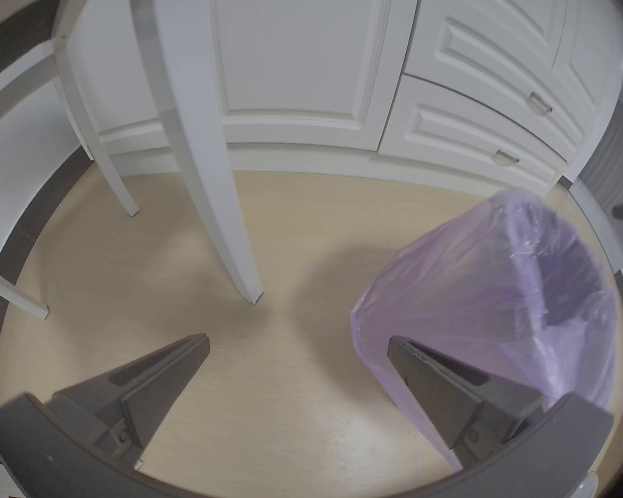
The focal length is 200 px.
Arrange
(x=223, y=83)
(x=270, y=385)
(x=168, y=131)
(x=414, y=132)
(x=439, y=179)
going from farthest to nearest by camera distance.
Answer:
(x=439, y=179) → (x=414, y=132) → (x=223, y=83) → (x=270, y=385) → (x=168, y=131)

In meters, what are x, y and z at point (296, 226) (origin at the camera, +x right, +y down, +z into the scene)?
(-0.030, -0.044, 0.389)

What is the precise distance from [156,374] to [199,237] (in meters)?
0.350

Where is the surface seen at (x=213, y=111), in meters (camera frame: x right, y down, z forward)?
(-0.051, -0.073, 0.083)

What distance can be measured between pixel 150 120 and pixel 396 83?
527 mm

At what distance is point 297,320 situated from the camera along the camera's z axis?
11.39 inches

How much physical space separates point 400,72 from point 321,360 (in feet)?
1.649

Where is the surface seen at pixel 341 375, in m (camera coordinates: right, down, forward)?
(0.044, 0.178, 0.251)

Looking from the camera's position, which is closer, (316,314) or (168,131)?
(168,131)

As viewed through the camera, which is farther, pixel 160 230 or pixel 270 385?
pixel 160 230

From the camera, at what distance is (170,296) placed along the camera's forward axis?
0.281 meters

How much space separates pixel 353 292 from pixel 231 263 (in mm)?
211

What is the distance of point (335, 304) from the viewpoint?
31.1 centimetres

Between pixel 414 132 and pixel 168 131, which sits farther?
pixel 414 132

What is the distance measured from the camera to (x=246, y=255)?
19.5 centimetres

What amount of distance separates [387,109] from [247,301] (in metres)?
0.447

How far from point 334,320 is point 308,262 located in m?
0.109

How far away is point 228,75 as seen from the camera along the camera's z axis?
10.52 inches

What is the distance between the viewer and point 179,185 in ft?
1.390

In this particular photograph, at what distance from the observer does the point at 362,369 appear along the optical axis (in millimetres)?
257

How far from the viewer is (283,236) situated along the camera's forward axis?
0.374 m

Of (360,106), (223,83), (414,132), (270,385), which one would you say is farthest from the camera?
(414,132)

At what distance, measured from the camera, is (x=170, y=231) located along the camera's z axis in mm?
350
